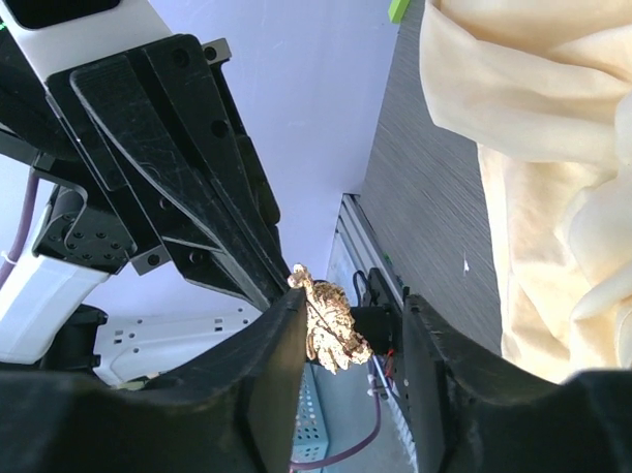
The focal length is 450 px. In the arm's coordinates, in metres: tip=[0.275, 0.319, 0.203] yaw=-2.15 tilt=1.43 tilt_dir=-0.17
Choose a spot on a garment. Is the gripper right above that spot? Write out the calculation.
Garment: at (605, 294)
Spot straight below the gripper: (610, 314)
Gap right in the picture ≈ 0.004 m
Gap up in the picture ≈ 0.007 m
Picture right, in the arm's axes = (cos(yaw), sin(yaw)) = (cos(-2.15), sin(-2.15)) = (-0.547, -0.837)
Picture up, in the arm's axes = (-sin(yaw), cos(yaw)) = (0.837, -0.547)
Move = gap right × picture right + gap up × picture up = 0.004 × (-0.547, -0.837) + 0.007 × (0.837, -0.547) = (0.004, -0.007) m
Target = tip + move = (0.275, 0.319) + (0.004, -0.007) = (0.279, 0.312) m
Distance to move = √(0.004² + (-0.007)²) = 0.008 m
Lined up (within 0.02 m)? 0.008 < 0.02, so yes
